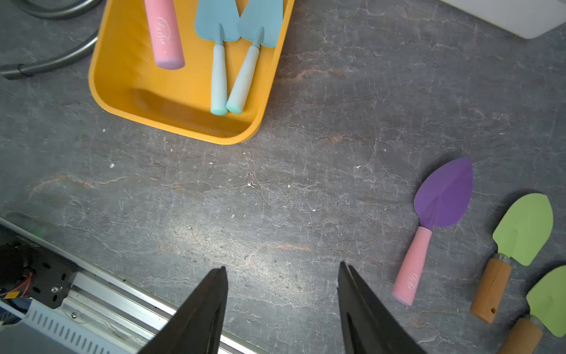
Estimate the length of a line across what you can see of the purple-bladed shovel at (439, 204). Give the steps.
Real size: about 19.9 cm
Opposite edges: (395, 282), (466, 157)
Size in pixels = sqrt((466 - 395)^2 + (282 - 157)^2) = 144 px
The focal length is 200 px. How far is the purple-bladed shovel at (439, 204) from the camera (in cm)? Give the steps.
Depth = focal length * real size / size in pixels = 200 * 19.9 / 144 = 27.6 cm
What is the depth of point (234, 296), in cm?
31.6
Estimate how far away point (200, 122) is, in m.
0.329
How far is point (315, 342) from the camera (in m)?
0.305
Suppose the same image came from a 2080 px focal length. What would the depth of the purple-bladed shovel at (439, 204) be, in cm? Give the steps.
Depth = focal length * real size / size in pixels = 2080 * 19.9 / 144 = 287.4 cm
